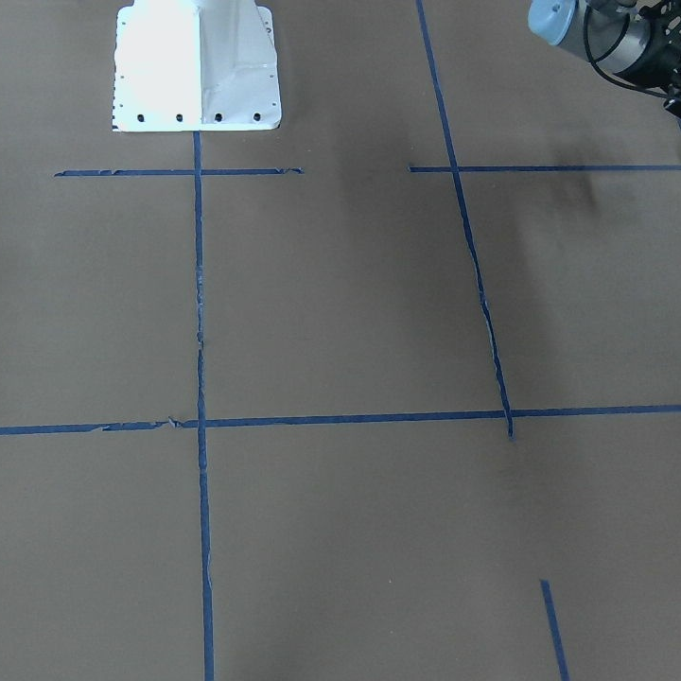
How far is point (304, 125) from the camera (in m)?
1.044
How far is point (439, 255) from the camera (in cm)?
95.9
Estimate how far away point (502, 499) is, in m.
0.813
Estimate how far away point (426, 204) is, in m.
0.995
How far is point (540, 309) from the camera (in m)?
0.923
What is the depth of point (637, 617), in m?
0.763
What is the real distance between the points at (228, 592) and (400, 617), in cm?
20.0
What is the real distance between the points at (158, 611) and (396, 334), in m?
0.470
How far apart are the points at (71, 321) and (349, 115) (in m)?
0.557
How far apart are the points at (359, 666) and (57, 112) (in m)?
0.896
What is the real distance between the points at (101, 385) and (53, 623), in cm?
28.8
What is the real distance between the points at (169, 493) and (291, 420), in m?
0.179
